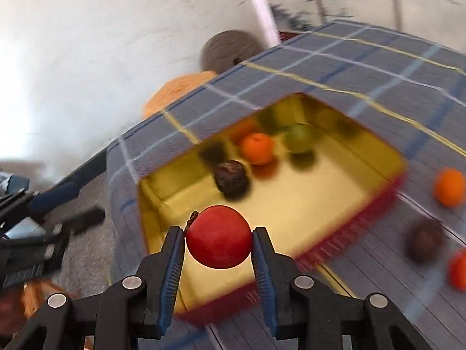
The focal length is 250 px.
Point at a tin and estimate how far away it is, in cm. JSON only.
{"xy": [156, 191], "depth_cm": 30.9}
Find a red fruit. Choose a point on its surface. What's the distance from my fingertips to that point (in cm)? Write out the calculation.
Where the fingertips would meet: at (218, 238), depth ≈ 12.9 cm
Red fruit: at (218, 237), depth ≈ 11.0 cm
Ahead = object depth - fingertip depth = 11.0 - 12.9 = -1.9 cm
Right of the fingertips ≈ 0.0 cm
Down from the fingertips ≈ -0.6 cm
Distance = sqrt(ahead^2 + right^2 + down^2) = sqrt((-1.9)^2 + 0.0^2 + (-0.6)^2) = 2.0 cm
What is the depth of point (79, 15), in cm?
116.2
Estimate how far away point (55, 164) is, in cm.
157.9
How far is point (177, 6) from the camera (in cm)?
138.1
